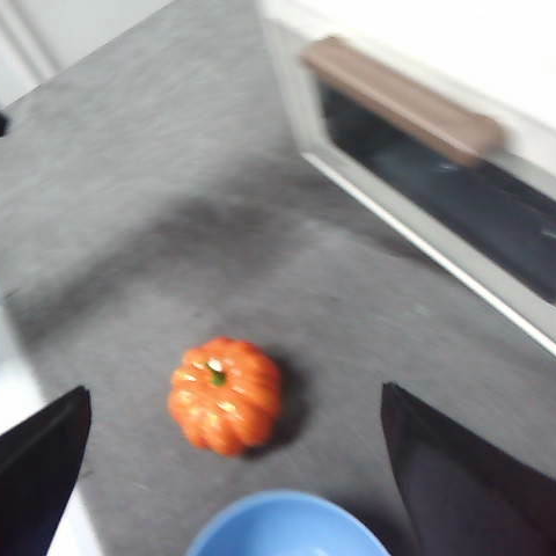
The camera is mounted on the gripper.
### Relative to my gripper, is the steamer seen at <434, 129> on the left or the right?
right

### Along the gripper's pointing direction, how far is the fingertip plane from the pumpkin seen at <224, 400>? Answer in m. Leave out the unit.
0.205

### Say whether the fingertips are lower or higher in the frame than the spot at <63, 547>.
higher

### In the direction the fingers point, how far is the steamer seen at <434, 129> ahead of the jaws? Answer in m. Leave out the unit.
0.160

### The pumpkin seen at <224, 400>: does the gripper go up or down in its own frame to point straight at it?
down

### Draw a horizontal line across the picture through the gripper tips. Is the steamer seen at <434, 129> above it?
yes

